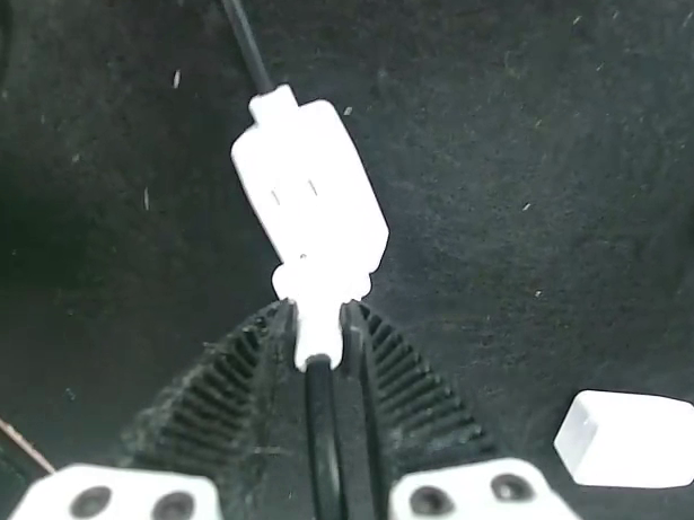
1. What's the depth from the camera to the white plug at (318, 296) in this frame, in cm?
13.4
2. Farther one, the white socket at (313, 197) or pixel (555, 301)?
pixel (555, 301)
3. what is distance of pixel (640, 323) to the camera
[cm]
16.8
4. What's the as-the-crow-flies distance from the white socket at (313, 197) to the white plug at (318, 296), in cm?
2.6
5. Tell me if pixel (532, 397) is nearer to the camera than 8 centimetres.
no
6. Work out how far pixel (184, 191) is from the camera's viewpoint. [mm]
152
